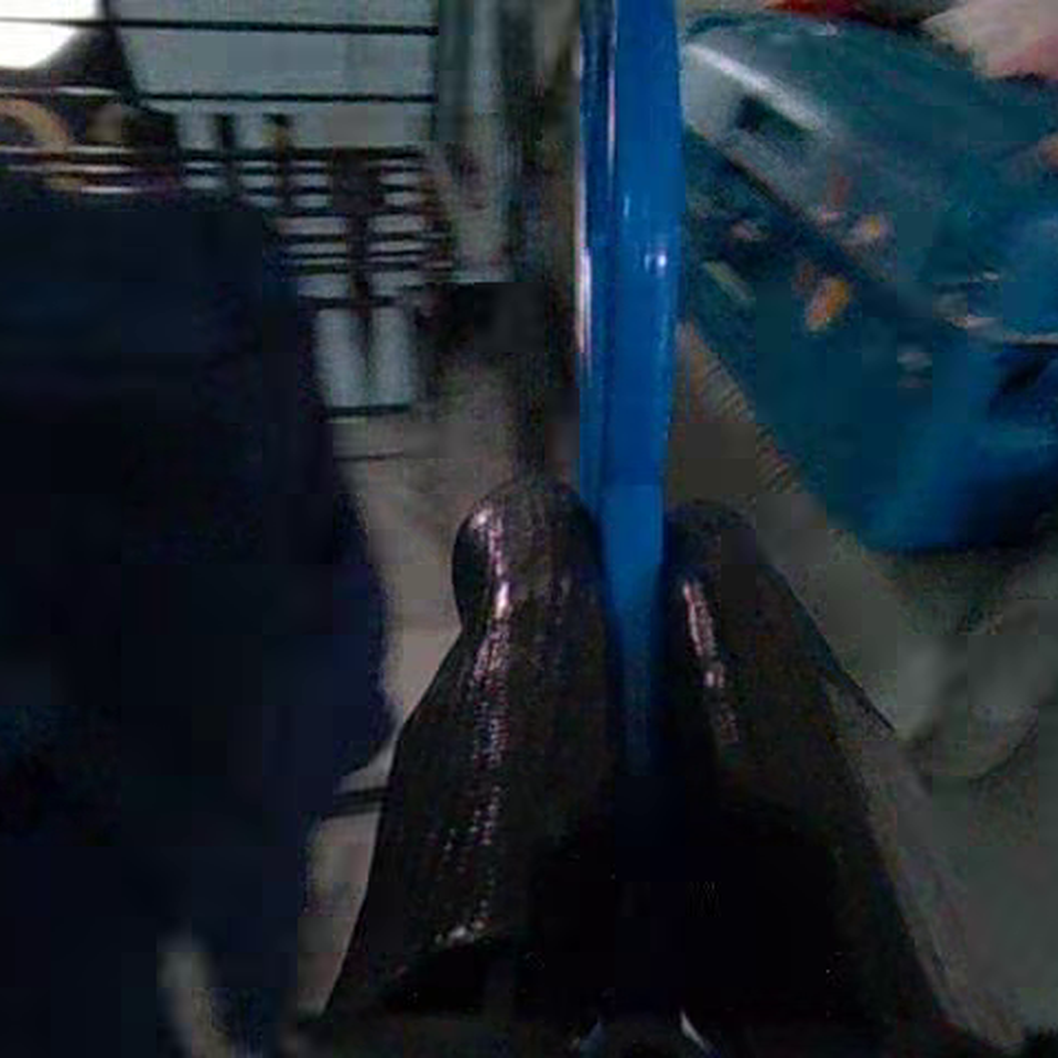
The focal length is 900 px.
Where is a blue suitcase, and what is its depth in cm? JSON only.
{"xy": [953, 314], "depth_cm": 50.0}
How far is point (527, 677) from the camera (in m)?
0.065
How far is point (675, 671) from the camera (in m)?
0.071
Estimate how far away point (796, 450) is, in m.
0.695
